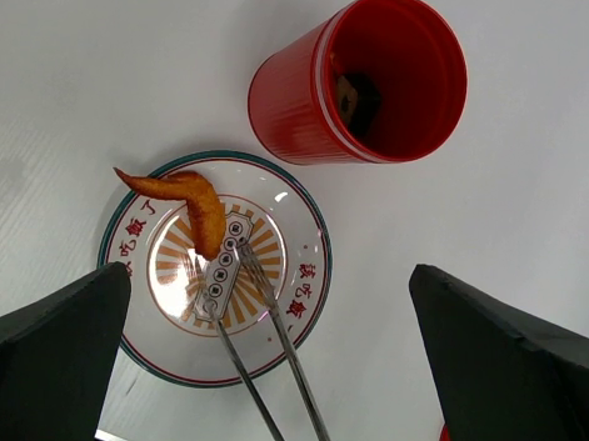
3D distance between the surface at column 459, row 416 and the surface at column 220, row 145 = 13.3 in
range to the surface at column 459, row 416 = 4.5 in
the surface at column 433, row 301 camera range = 5.2 in
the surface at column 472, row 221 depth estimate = 20.8 in
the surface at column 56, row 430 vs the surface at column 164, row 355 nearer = The surface at column 56, row 430
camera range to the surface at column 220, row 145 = 16.4 in
